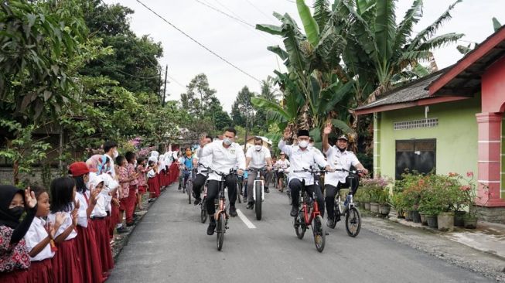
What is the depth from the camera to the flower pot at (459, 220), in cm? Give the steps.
Edge pixels: (460, 210), (460, 227)
Actual size parallel to the image plane: about 35.5 cm
Apparent size = 227 - 210 = 17 px
Focal length: about 470 px
Distance = focal length * actual size / apparent size = 470 * 35.5 / 17 = 981.5 cm
